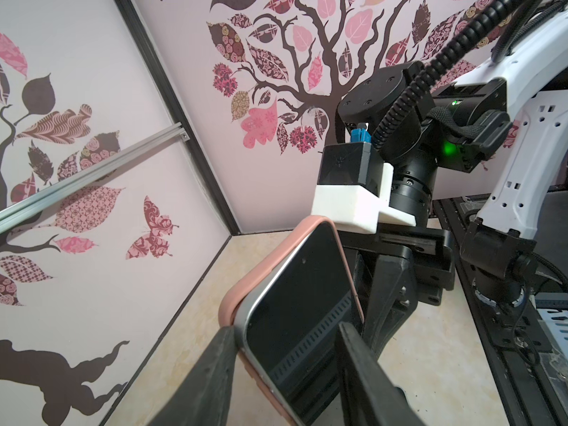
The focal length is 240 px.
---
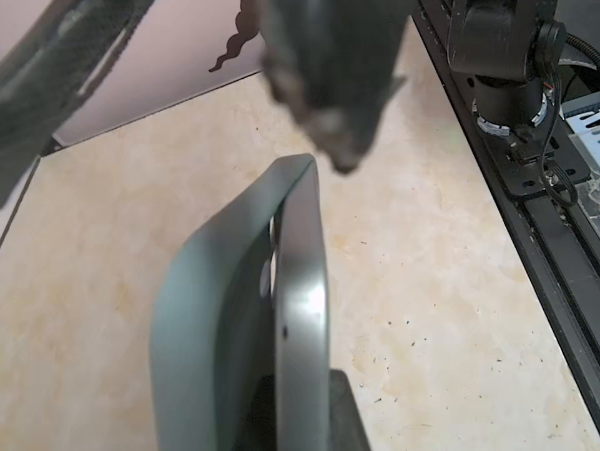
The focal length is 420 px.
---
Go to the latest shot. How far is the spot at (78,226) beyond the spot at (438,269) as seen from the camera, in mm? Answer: around 229 mm
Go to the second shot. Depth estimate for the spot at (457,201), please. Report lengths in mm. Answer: around 419 mm
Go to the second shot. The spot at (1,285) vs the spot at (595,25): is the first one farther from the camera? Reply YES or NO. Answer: YES
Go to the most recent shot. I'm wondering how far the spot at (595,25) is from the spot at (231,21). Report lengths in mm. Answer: around 511 mm
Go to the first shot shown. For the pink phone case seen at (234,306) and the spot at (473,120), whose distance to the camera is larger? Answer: the spot at (473,120)
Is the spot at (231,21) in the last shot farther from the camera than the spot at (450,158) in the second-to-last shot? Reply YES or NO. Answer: YES
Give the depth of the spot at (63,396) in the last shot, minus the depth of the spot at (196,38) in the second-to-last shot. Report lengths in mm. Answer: -187 mm
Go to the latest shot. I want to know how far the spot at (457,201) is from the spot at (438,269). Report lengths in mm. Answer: around 71 mm
